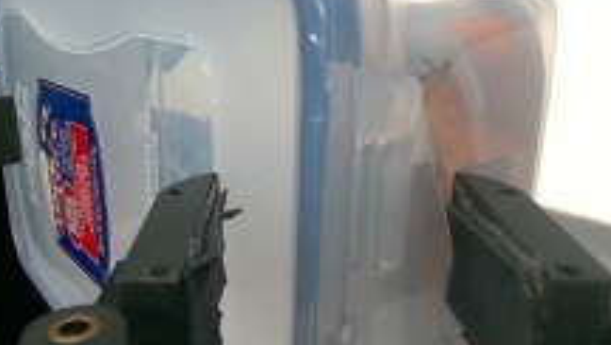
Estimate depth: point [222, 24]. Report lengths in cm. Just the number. 12
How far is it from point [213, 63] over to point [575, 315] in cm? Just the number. 8
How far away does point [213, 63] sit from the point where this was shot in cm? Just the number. 13
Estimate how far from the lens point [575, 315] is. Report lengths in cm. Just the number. 7
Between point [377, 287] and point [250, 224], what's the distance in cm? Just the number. 3
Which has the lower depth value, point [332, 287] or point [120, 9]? point [332, 287]
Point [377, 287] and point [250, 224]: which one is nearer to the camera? point [377, 287]
